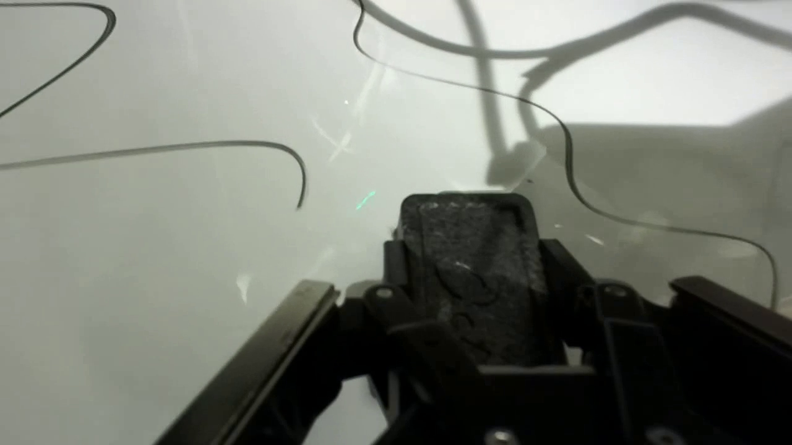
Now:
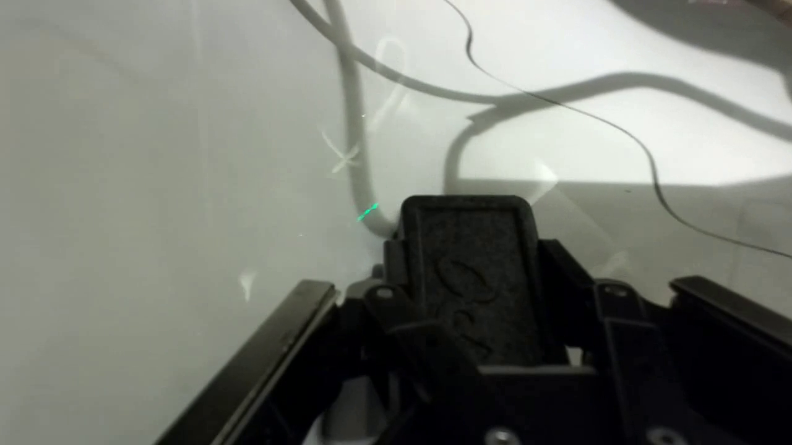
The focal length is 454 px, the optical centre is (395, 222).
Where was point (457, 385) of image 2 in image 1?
on the gripper
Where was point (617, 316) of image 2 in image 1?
on the gripper
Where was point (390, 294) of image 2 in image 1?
on the gripper
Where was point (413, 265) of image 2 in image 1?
on the gripper
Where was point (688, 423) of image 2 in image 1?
on the gripper
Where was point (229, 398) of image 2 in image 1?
on the gripper
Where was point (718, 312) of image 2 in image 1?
on the gripper
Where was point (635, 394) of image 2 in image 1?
on the gripper
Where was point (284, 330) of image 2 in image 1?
on the gripper
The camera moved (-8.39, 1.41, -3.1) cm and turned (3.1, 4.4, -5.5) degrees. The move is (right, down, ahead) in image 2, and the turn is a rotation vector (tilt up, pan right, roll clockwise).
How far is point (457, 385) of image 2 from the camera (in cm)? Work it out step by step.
In image 1: it moves with the camera, so can't triangulate
Depth by eye ≈ 8.2 cm
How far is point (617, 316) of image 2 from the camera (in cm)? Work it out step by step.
In image 1: it moves with the camera, so can't triangulate
Depth by eye ≈ 11.1 cm
